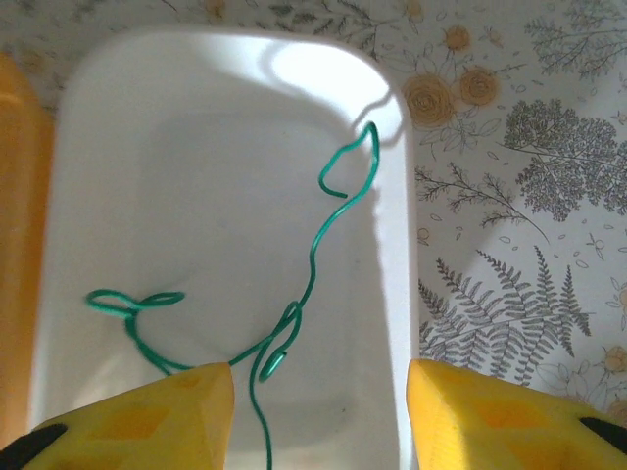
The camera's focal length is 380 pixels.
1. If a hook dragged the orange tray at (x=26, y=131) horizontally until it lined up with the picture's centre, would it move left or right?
Right
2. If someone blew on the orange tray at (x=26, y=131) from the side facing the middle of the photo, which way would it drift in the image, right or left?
Left
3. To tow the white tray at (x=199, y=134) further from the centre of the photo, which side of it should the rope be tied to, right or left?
Left
